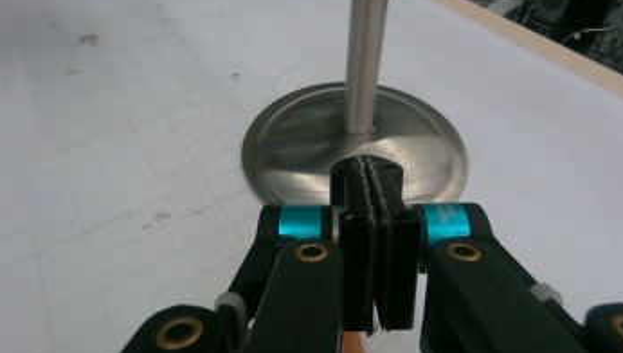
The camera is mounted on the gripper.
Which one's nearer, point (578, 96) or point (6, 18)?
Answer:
Should be point (578, 96).
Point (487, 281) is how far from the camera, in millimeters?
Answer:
Its depth is about 60 mm.
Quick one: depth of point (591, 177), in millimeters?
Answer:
It's roughly 243 mm from the lens.
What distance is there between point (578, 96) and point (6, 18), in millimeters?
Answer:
About 535 mm, straight-line.
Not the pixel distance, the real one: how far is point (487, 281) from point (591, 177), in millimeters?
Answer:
It comes to 238 mm.
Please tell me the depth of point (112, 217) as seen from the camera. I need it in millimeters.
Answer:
Looks like 224 mm.
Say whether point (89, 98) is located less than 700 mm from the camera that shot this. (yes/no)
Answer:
yes
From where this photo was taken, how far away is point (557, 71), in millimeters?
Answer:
It's about 328 mm away.
